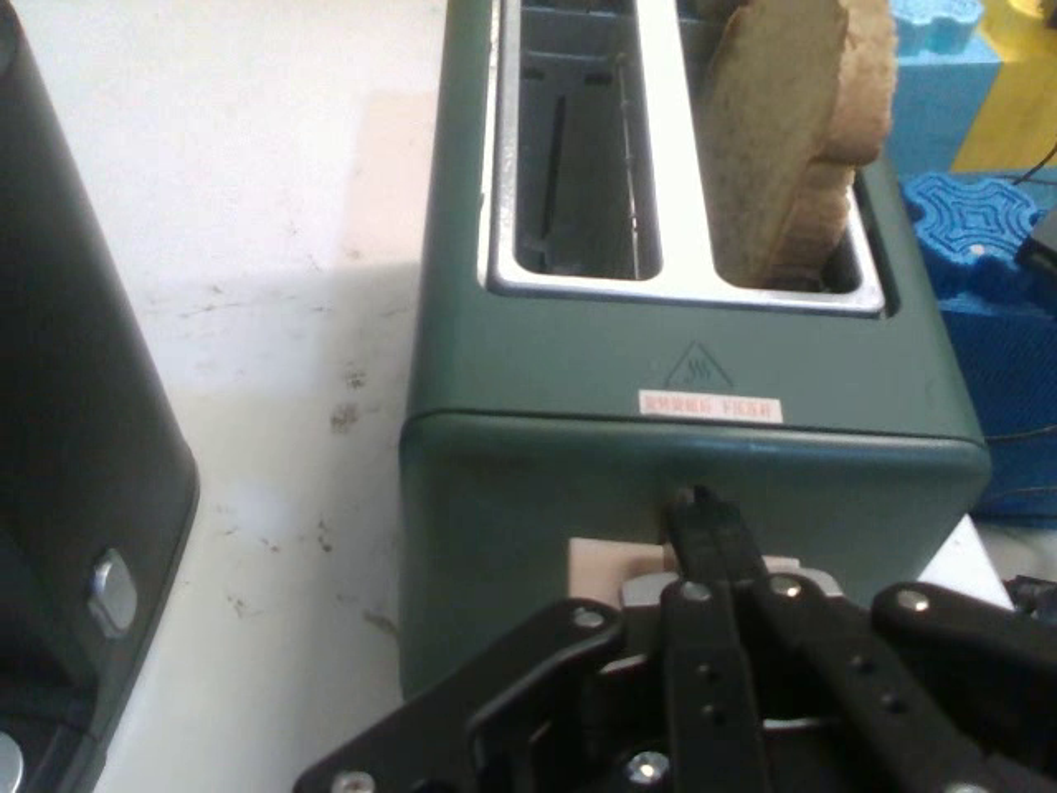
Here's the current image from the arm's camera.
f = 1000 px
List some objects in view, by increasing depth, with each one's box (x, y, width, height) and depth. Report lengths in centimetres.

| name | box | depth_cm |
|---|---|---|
| green toaster | [400, 0, 589, 694] | 21.7 |
| bread slice | [695, 0, 200, 287] | 26.0 |
| blue foam block | [903, 173, 154, 352] | 86.5 |
| blue foam block | [887, 35, 114, 142] | 115.6 |
| yellow foam block | [951, 0, 106, 172] | 120.6 |

